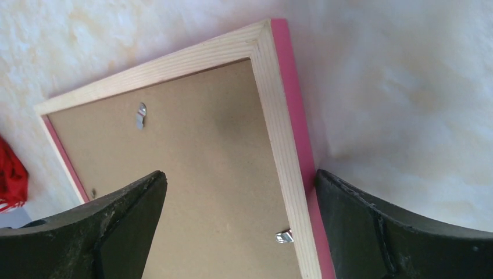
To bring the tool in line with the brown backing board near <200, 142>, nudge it left.
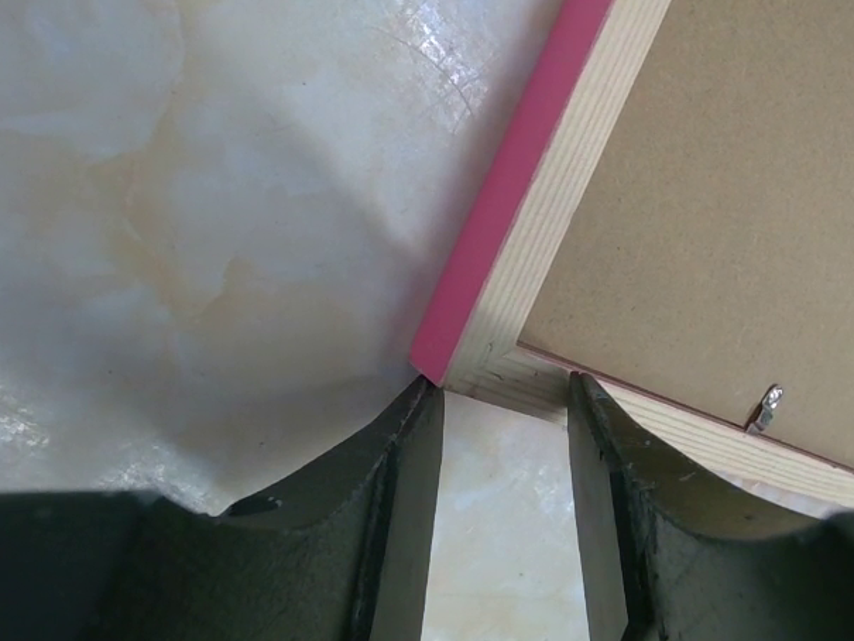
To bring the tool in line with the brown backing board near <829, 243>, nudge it right.
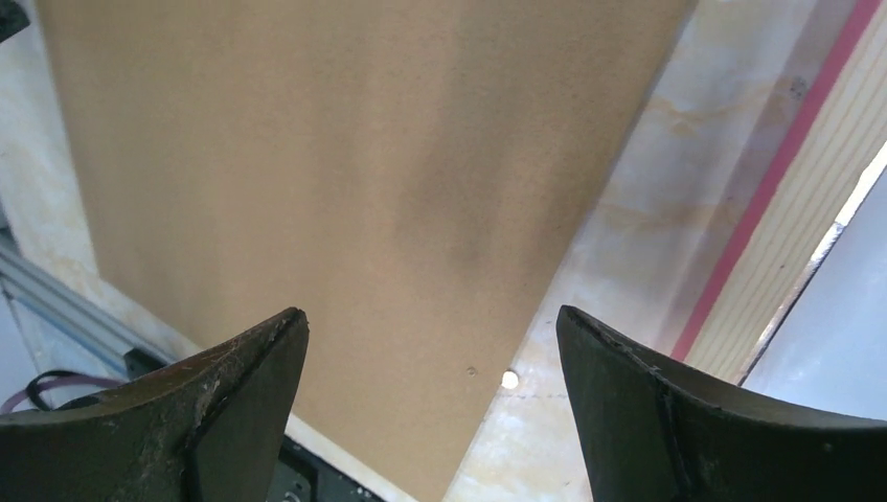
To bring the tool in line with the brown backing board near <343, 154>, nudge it left.
